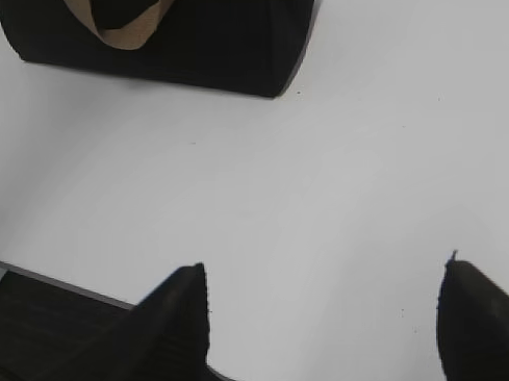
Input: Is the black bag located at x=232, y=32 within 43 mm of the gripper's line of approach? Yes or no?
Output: no
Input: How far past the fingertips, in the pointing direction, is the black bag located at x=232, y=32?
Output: roughly 320 mm
